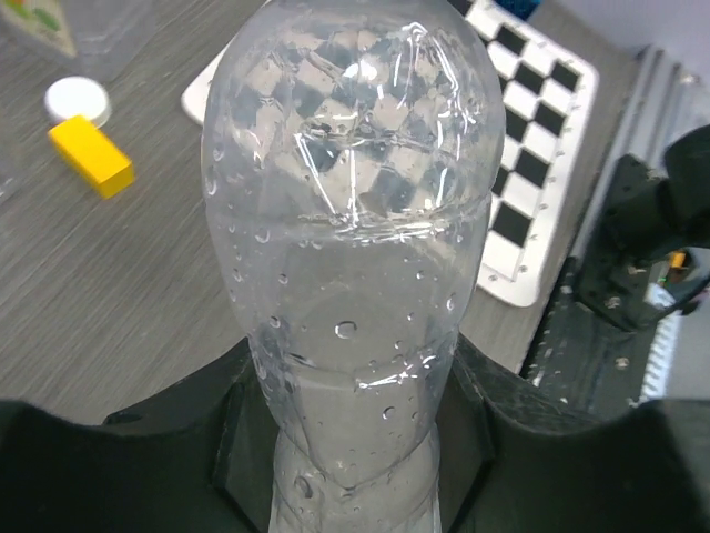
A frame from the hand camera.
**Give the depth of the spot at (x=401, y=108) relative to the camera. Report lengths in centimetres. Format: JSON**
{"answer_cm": 7.2}

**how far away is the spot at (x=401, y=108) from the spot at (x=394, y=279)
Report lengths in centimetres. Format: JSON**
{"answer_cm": 2.6}

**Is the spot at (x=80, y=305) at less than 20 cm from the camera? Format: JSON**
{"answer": false}

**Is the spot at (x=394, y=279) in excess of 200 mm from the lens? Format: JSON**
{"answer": false}

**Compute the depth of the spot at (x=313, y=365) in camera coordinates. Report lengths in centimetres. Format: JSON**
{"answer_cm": 8.1}

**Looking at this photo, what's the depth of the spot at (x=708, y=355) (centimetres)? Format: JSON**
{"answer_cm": 45.9}

